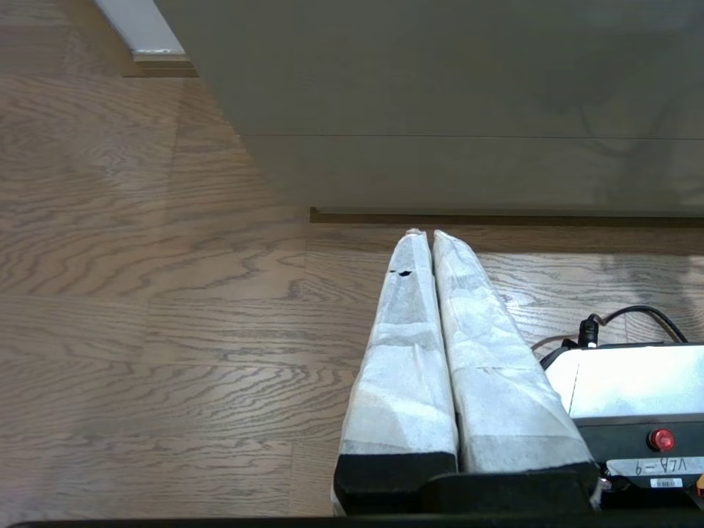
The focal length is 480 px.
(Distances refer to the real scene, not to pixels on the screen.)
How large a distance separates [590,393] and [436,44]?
481 mm

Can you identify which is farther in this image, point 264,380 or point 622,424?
point 264,380

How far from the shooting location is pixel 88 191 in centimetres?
107.2

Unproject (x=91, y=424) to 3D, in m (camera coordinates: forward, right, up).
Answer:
(0.934, -0.489, -0.303)

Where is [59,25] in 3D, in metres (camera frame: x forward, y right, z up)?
(1.211, -0.700, 0.574)

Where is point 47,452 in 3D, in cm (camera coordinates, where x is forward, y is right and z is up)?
(93.0, -56.6, -35.2)

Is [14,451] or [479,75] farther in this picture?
[14,451]

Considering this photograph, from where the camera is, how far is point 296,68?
1.770 feet

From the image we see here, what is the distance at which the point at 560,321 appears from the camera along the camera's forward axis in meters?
0.892

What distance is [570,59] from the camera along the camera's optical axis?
1.598 feet

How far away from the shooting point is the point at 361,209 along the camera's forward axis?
0.914 metres

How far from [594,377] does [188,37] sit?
2.085 feet

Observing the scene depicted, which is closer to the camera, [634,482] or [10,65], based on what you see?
[634,482]

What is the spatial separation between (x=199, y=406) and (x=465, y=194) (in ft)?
2.057

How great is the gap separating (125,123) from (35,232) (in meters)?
0.299

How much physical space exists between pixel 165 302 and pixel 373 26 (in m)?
0.712

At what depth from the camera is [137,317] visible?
38.54 inches

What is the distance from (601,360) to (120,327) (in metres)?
0.868

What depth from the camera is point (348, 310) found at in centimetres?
94.2

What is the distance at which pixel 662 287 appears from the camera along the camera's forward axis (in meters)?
0.889

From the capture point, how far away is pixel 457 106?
0.577 metres
